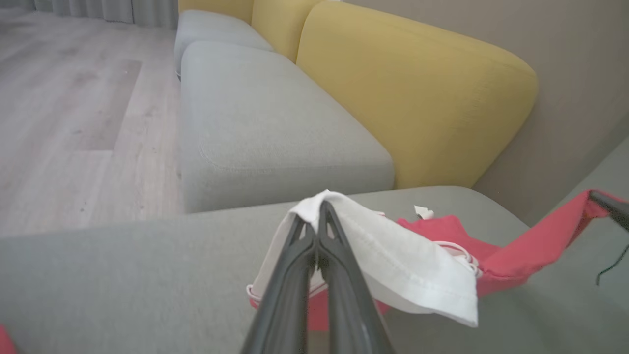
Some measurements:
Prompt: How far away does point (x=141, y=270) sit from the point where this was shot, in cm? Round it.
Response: Roughly 25 centimetres.

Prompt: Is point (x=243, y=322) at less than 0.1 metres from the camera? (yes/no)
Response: No.

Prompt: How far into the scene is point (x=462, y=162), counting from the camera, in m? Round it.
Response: Roughly 0.70 metres.

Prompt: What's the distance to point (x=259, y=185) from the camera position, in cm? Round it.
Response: Roughly 53 centimetres.

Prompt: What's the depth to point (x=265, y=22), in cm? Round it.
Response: Roughly 183 centimetres.

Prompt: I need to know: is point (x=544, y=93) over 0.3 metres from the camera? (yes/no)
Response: Yes.

